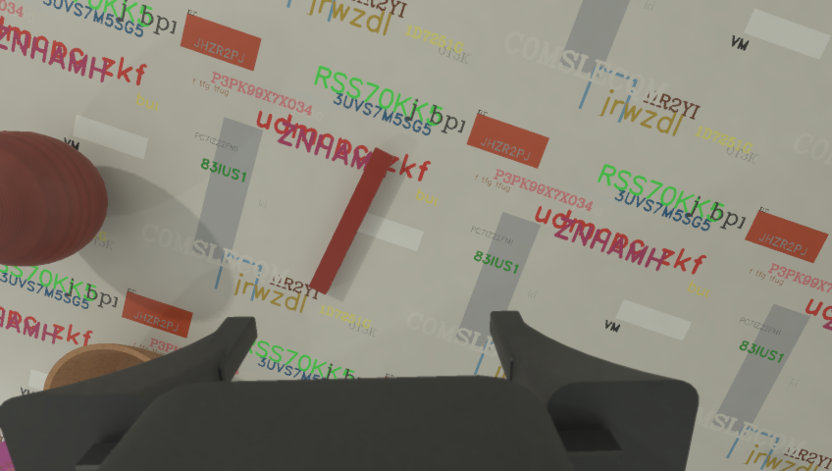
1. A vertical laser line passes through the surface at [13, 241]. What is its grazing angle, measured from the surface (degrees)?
Around 52 degrees.
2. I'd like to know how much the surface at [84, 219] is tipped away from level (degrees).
Around 83 degrees.
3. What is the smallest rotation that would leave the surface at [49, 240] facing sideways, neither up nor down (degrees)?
Around 27 degrees.
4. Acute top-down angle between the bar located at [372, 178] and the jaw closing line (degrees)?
Around 62 degrees.
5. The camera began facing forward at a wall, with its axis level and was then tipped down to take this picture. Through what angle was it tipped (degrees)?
Around 79 degrees.
